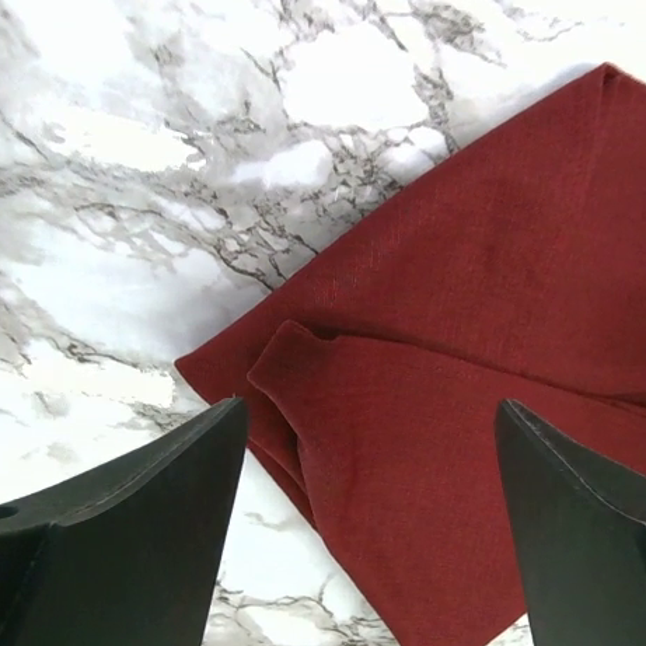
The dark red napkin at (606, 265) is located 6.9 in from the end effector's fingertips.
